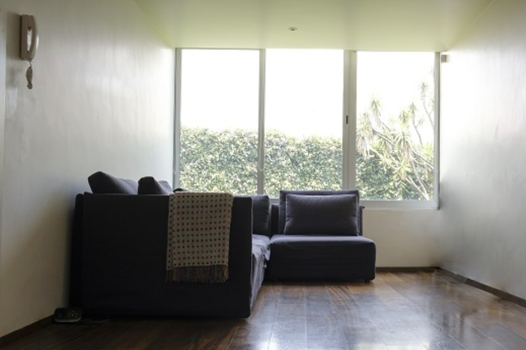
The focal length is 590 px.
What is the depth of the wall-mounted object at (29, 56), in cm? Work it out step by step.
Endpoints: (29, 14), (29, 89)
Actual span ≈ 37.8 cm
Apparent span = 89 − 14 = 75 px
Depth = focal length × actual span / apparent span = 590 × 37.8 / 75 = 297.4 cm
